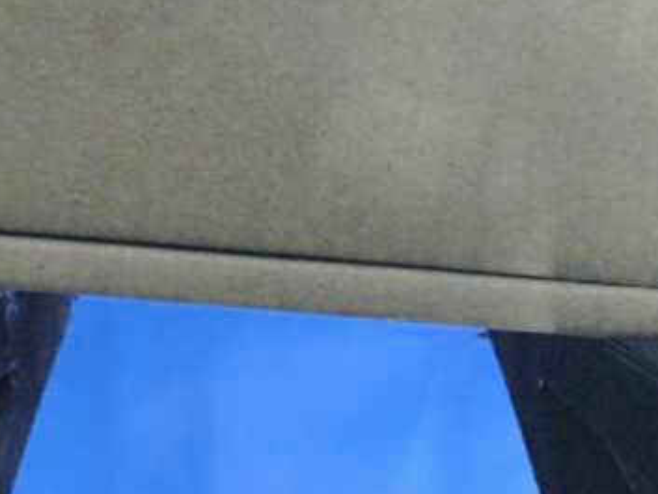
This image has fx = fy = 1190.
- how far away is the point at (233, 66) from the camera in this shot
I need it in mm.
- Around 99 mm.
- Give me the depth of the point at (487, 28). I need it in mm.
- Around 98 mm.
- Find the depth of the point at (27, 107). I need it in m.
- Around 0.100 m.
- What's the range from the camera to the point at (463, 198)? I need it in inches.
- Around 4.2 in.
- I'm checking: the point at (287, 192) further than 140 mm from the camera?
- No.
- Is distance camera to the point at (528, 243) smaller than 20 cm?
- Yes.
